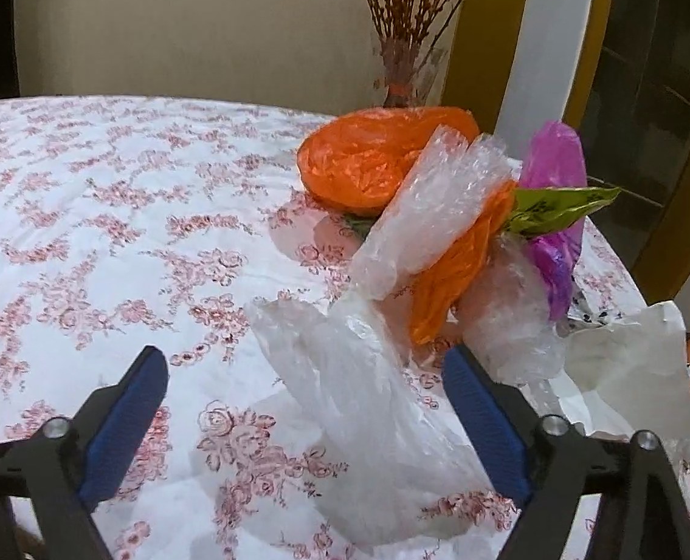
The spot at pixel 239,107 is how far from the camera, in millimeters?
524 millimeters.
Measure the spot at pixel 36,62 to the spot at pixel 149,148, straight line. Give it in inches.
39.9 inches.
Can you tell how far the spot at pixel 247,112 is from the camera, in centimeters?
50.9 centimeters.
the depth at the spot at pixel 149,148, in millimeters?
376 millimeters.
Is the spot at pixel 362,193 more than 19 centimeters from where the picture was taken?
Yes.
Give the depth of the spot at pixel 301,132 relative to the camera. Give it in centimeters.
47.2 centimeters.
